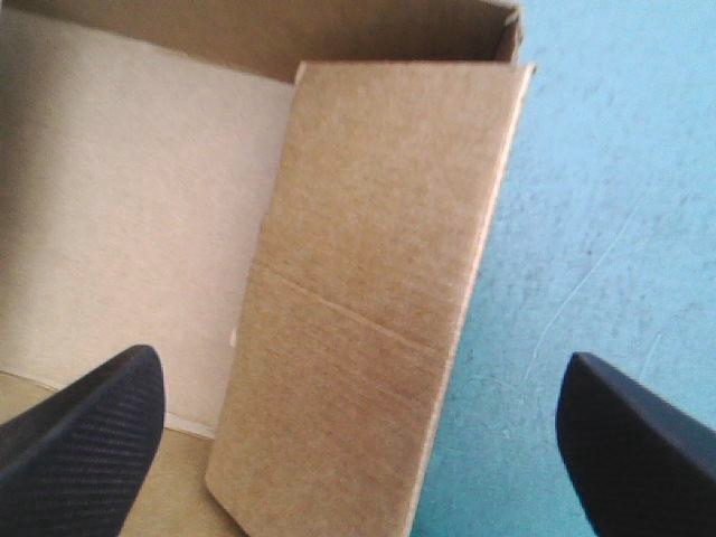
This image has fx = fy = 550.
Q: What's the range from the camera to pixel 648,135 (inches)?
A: Approximately 10.2 in.
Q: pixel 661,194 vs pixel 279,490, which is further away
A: Pixel 661,194 is further away.
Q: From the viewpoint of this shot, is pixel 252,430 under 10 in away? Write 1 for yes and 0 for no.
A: 1
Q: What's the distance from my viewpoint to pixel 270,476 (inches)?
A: The camera is 7.9 in from pixel 270,476.
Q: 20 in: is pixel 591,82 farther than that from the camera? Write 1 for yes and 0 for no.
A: 0
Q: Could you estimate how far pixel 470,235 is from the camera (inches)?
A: Approximately 5.9 in.
